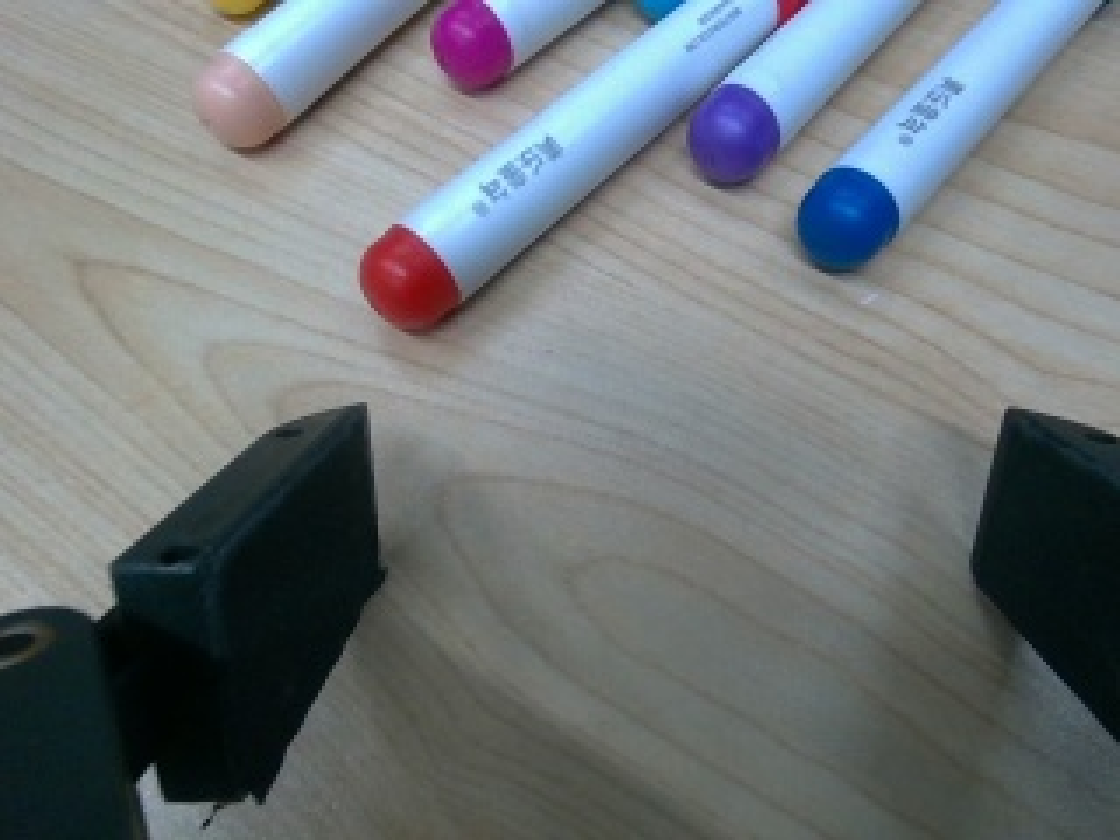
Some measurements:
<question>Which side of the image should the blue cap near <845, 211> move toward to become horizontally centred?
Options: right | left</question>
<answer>left</answer>
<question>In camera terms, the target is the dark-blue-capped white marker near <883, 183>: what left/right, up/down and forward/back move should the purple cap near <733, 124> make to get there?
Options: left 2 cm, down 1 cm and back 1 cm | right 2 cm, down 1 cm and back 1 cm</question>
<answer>right 2 cm, down 1 cm and back 1 cm</answer>
